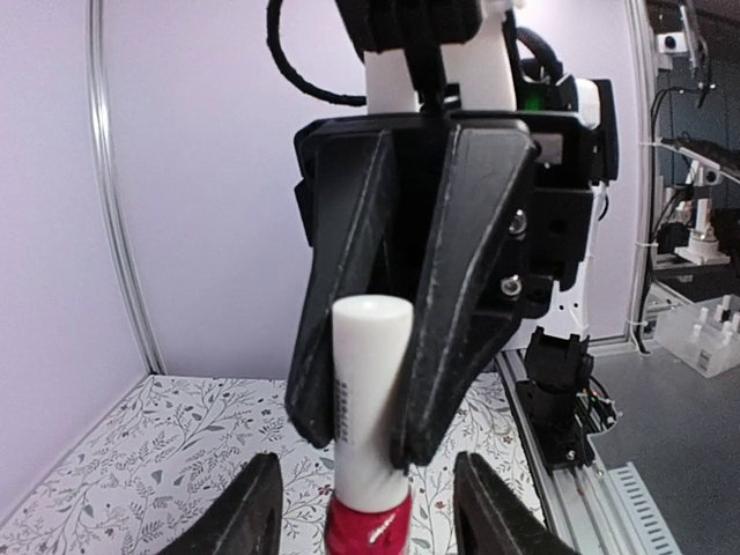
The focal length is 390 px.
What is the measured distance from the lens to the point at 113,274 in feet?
2.304

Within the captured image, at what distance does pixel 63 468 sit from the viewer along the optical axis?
44.5 centimetres

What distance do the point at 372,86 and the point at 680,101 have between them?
13.619 ft

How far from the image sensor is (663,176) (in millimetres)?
555

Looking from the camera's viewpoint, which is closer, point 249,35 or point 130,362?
point 249,35

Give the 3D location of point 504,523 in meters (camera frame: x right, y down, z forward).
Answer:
(0.027, 0.050, 0.064)

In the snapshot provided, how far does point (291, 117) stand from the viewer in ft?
2.034

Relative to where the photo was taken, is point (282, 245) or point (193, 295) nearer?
point (282, 245)

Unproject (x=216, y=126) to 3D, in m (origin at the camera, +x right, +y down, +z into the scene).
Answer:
(-0.265, -0.259, 0.636)

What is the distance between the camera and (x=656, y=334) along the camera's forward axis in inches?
25.01

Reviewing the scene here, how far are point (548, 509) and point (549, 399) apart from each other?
0.154 meters

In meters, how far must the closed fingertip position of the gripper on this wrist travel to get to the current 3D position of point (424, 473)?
0.414

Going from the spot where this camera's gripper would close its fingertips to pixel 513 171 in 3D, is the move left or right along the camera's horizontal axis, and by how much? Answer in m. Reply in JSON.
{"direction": "right", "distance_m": 0.035}

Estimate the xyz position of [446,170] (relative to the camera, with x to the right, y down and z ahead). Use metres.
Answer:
(0.019, -0.024, 0.091)

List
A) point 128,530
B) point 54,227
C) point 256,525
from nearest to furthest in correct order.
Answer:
point 256,525, point 128,530, point 54,227

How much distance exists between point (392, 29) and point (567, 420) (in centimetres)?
53.6

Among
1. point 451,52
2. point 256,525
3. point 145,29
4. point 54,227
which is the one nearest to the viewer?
point 256,525

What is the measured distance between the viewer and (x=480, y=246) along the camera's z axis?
78 millimetres

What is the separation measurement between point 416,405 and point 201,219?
0.711 m

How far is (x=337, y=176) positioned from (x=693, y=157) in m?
0.678

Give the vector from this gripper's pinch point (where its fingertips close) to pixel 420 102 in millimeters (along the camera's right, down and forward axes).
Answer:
(17, -105, 21)

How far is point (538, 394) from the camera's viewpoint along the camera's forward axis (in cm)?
48.4

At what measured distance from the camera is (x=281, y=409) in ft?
2.006

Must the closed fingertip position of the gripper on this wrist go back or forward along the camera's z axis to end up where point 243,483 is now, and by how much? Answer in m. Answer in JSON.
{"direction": "back", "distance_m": 0.018}

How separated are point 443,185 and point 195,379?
758 mm

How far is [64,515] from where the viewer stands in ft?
1.173

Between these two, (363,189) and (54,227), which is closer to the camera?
(363,189)
